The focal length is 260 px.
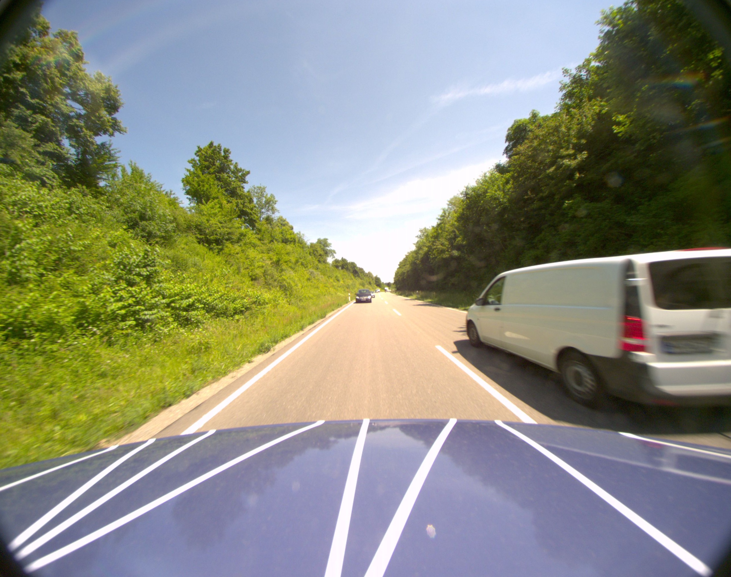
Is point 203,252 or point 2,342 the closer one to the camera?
point 2,342

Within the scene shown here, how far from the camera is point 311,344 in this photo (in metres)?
7.90

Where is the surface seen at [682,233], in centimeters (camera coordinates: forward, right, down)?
(944, 1161, -211)

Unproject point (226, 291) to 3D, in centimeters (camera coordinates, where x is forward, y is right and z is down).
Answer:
(1429, -779, 1)

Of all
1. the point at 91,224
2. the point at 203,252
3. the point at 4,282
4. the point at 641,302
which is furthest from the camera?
the point at 203,252

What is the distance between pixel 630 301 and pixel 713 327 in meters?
0.68

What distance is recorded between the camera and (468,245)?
23945 mm

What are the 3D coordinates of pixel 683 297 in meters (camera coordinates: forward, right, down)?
(2.14, 2.63, 0.05)

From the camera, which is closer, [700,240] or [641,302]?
[641,302]

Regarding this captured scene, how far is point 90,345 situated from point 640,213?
19.3m

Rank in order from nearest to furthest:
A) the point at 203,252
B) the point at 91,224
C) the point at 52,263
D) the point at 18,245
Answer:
the point at 18,245 < the point at 52,263 < the point at 91,224 < the point at 203,252

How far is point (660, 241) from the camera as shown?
9780 mm

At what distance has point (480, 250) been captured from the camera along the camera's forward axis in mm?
22919

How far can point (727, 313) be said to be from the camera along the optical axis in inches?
72.7

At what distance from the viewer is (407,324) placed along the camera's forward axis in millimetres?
11515

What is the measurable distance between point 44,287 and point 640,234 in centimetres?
2047

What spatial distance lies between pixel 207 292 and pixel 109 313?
7080 mm

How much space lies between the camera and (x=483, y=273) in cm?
2328

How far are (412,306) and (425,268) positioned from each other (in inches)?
1198

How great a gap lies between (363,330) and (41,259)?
10.3 m

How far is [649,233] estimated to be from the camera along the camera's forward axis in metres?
9.70

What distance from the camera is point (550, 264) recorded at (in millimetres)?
14324

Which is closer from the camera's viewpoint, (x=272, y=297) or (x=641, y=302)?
(x=641, y=302)
